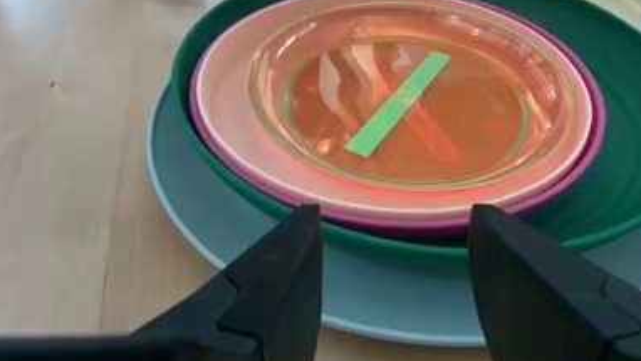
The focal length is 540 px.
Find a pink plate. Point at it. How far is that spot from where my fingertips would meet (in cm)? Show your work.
Where the fingertips would meet: pixel (396, 240), depth ≈ 10.9 cm
Pink plate: pixel (420, 98), depth ≈ 27.5 cm
Forward = object depth - fingertip depth = 27.5 - 10.9 = 16.6 cm
Right of the fingertips ≈ 2.8 cm
Down from the fingertips ≈ -4.4 cm
Distance = sqrt(forward^2 + right^2 + down^2) = sqrt(16.6^2 + 2.8^2 + (-4.4)^2) = 17.4 cm
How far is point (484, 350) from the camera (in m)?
0.200
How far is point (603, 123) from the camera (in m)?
0.238
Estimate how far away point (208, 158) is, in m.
0.214
